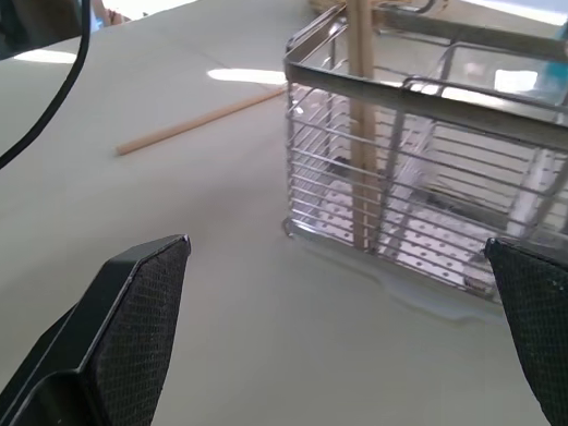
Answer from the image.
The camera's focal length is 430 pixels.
Q: How far is the spot at pixel (475,45) from me, looking through this camera? No need to be exact.
A: 24 centimetres
Q: I need to know which is nearer the camera, the spot at pixel (304,228) or the spot at pixel (183,130).
A: the spot at pixel (304,228)
Q: distance camera the spot at pixel (543,367)
No need to be exact.
A: 8 centimetres
Q: Depth check: which is nearer the camera, the spot at pixel (201,114) or the spot at pixel (139,330)?
A: the spot at pixel (139,330)
Q: The spot at pixel (68,332) is how far from the camera? No need to be exact.
A: 6 centimetres
Q: Measure the spot at pixel (543,367) to the spot at pixel (68,332), straight line. No need to be exact.
A: 8 centimetres
